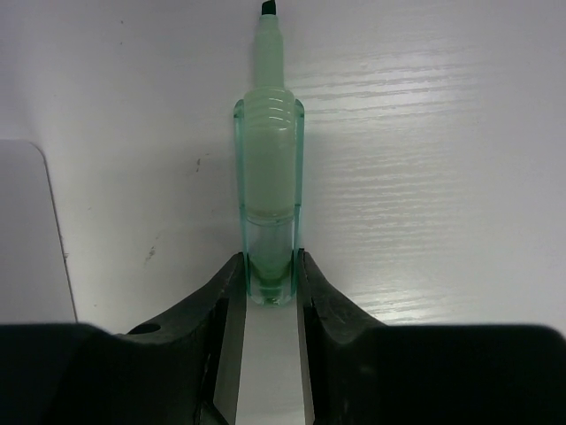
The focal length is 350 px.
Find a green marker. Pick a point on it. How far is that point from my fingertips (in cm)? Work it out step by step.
Where the fingertips would meet: at (272, 260), depth ≈ 14.9 cm
Green marker: at (268, 115), depth ≈ 12.7 cm
Ahead = object depth - fingertip depth = 12.7 - 14.9 = -2.2 cm
Right of the fingertips ≈ -0.1 cm
Down from the fingertips ≈ -5.5 cm
Total distance = sqrt(ahead^2 + right^2 + down^2) = sqrt((-2.2)^2 + (-0.1)^2 + (-5.5)^2) = 5.9 cm
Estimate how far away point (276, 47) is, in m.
0.132
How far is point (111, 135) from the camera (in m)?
0.144
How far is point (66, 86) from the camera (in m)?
0.141
